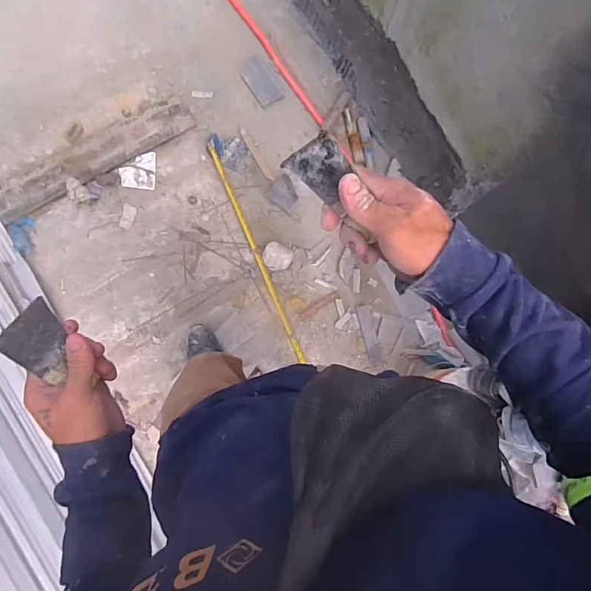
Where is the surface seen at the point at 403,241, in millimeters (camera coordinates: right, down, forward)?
(79, -40, 329)

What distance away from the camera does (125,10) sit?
4.841 feet

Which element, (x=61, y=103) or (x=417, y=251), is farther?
(x=61, y=103)

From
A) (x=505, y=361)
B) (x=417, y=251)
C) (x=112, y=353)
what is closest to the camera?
(x=417, y=251)

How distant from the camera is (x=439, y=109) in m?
1.185

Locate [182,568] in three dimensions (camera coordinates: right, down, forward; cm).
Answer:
(-7.2, 17.4, 27.5)

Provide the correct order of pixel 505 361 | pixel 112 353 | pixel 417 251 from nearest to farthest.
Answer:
1. pixel 417 251
2. pixel 505 361
3. pixel 112 353

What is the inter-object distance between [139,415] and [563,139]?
1.301 m

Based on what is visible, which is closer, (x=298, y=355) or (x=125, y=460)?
(x=125, y=460)

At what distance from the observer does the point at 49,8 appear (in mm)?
1443

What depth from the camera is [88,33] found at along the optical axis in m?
1.461

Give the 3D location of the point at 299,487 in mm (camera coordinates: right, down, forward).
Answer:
(3, 122, 278)

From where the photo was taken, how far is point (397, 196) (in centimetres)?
33.7

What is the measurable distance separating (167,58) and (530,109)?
113.0 centimetres

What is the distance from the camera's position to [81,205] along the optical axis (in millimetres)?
1402

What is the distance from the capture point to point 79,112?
143.8 cm

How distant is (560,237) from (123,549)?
119.7cm

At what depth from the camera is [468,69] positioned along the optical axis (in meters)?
1.029

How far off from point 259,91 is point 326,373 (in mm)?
1353

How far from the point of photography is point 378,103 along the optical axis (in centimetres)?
142.3

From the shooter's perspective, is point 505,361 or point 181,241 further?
point 181,241

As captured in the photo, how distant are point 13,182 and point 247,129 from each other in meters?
0.762

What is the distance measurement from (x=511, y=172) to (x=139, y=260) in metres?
1.084
